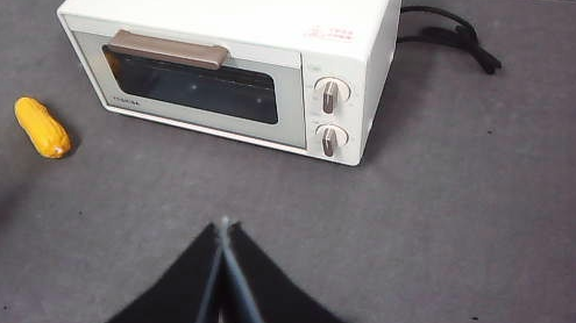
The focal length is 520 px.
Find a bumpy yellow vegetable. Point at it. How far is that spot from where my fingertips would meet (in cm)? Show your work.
Where the fingertips would meet: at (226, 235), depth ≈ 13.4 cm
Bumpy yellow vegetable: at (45, 133), depth ≈ 71.0 cm
Forward = object depth − fingertip depth = 71.0 − 13.4 = 57.6 cm
Right of the fingertips ≈ -24.5 cm
Down from the fingertips ≈ -2.7 cm
Distance = √(forward² + right² + down²) = √(57.6² + (-24.5)² + (-2.7)²) = 62.7 cm
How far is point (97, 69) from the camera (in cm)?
67.0
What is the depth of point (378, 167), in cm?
65.0
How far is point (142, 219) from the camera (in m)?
0.648
